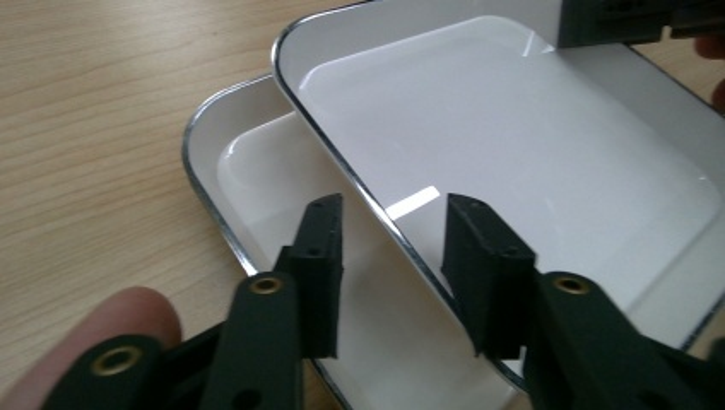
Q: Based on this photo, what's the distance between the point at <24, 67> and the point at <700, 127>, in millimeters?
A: about 290 millimeters
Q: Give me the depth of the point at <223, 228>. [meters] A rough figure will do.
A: about 0.12 meters
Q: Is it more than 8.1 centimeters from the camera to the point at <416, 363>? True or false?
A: true
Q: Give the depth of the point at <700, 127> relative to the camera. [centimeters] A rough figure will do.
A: about 16 centimeters
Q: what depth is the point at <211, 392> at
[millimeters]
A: about 46 millimeters
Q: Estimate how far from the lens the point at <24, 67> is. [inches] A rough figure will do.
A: about 6 inches
